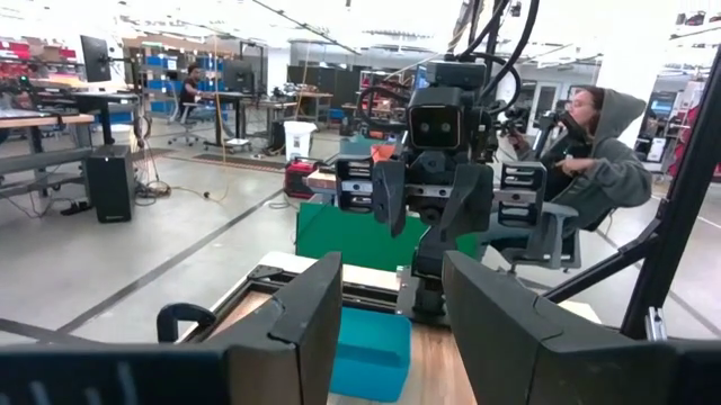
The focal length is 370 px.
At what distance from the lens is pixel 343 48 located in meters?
5.244

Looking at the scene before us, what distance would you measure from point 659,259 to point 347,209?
0.556m

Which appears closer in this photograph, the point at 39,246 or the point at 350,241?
the point at 350,241

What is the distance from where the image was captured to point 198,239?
3047 millimetres

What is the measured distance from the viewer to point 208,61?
5.342 metres

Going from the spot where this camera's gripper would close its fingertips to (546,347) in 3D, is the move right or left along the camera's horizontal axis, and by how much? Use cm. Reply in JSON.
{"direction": "right", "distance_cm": 1.9}

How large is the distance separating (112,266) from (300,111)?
361.2 centimetres

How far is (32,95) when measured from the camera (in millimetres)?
3099

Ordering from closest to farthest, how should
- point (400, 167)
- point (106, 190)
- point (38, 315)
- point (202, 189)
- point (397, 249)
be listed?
point (400, 167)
point (397, 249)
point (38, 315)
point (106, 190)
point (202, 189)

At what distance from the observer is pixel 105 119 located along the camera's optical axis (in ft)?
11.804

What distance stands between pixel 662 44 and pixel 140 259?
227.88 inches

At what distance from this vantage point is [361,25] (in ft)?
16.585

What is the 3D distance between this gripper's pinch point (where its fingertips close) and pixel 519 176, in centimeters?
23.6

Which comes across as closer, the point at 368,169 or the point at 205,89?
the point at 368,169

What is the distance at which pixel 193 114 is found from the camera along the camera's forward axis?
5.743 meters

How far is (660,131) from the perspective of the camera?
16.404 ft

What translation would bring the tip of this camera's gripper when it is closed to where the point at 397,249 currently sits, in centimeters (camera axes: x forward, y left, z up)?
(155.5, -14.6, -18.1)

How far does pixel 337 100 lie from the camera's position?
539.0cm

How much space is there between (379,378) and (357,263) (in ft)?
4.100

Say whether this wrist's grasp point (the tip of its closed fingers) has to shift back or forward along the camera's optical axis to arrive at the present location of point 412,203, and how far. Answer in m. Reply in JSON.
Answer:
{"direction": "forward", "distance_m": 0.231}

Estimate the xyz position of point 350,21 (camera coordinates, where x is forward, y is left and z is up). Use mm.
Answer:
(5069, 166, 2563)

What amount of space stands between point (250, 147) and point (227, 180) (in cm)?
124.4

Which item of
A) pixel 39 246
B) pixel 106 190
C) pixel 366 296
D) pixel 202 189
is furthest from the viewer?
pixel 202 189

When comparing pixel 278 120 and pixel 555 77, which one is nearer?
pixel 555 77

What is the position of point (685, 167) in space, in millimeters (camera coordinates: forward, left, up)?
(550, -492, 58)

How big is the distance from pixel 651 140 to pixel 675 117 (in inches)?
15.45

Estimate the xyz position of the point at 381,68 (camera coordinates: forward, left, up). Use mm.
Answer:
(5218, -265, 1970)
